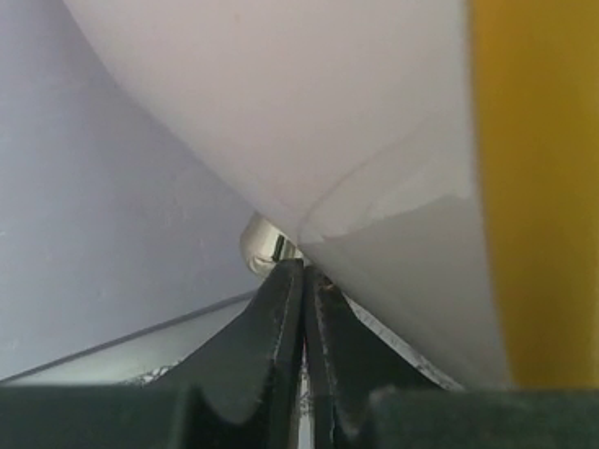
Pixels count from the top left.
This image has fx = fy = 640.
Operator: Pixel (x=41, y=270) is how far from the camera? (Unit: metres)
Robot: about 0.218 m
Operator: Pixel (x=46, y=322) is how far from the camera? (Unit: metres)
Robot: about 0.229 m
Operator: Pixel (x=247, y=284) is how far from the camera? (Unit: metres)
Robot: about 0.259 m
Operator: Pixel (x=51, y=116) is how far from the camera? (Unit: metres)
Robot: about 0.193 m
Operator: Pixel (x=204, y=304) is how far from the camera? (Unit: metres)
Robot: about 0.255 m
